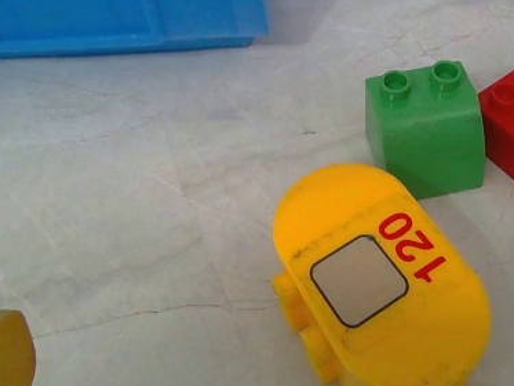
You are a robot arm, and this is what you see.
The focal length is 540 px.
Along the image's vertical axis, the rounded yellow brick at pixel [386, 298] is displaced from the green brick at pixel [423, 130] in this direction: down.
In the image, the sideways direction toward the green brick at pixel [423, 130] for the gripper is right.
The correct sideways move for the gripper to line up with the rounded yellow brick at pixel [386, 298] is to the right.
